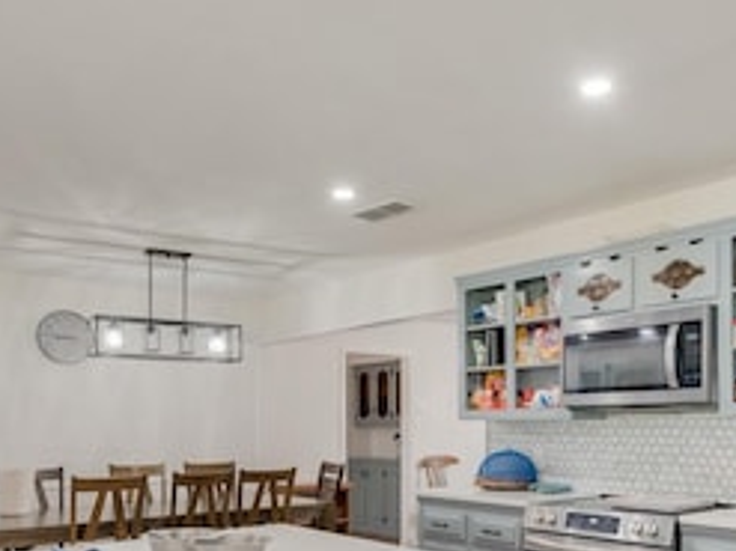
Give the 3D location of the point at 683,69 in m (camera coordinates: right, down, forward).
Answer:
(1.02, -0.63, 2.60)

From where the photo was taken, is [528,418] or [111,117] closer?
[111,117]

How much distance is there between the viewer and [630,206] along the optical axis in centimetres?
410

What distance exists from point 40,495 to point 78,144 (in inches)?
105

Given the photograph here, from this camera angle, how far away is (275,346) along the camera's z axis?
7293 millimetres

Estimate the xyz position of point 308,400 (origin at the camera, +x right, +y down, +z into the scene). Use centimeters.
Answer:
(-59, 132, 771)

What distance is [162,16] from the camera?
2345 millimetres

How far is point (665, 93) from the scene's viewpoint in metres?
2.77

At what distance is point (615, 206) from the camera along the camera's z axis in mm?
4153

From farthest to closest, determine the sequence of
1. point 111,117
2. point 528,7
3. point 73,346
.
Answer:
point 73,346
point 111,117
point 528,7

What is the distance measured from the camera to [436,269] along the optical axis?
17.4 feet

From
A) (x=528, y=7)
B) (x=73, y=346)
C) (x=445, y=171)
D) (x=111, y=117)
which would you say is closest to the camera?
(x=528, y=7)

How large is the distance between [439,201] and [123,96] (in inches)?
68.3

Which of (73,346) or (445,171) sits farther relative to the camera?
(73,346)

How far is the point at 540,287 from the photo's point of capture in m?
4.24

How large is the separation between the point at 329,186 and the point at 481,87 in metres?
1.25

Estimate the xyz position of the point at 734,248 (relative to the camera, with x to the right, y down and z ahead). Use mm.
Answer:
(1578, -88, 3322)

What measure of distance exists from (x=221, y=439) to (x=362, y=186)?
3763 millimetres

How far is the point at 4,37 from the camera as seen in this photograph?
246cm

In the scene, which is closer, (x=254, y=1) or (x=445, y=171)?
(x=254, y=1)

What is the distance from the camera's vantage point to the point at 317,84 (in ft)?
9.10

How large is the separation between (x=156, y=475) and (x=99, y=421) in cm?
74

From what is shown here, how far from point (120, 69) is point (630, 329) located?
2379 mm
